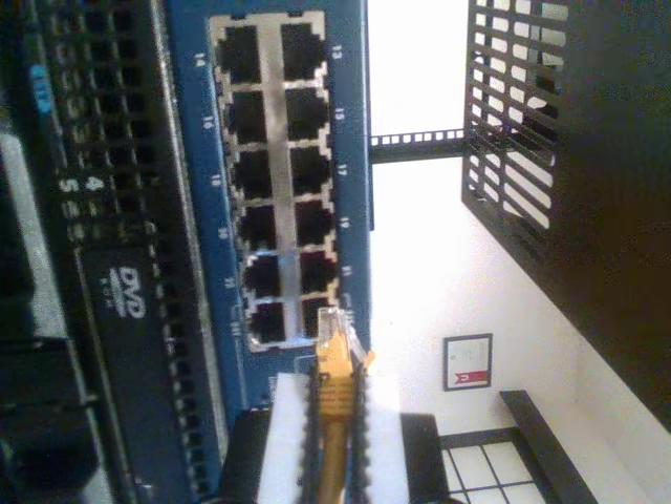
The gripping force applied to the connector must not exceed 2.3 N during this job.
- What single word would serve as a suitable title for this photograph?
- Networking
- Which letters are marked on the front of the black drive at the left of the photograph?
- DVD
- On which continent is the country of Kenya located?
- Africa
- If you stretched a string from the blue rack-mounted switch near (194, 158) straight to the point at (643, 106), how long would it be?
- 23.3 centimetres.
- Tell which is farther away: the blue rack-mounted switch near (194, 158) or the point at (643, 106).
- The point at (643, 106).
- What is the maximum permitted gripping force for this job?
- 2.3 N
- How much distance separates the camera from the point at (651, 336)?
- 31.2 centimetres.
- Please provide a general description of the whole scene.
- A gripper holds a yellow cable with a clear plastic connector in front of a blue panel containing two columns of ports. Black equipment with ventilation openings stands to the left of the panel. A white wall with a framed document and a dark slatted structure can be seen to the right.
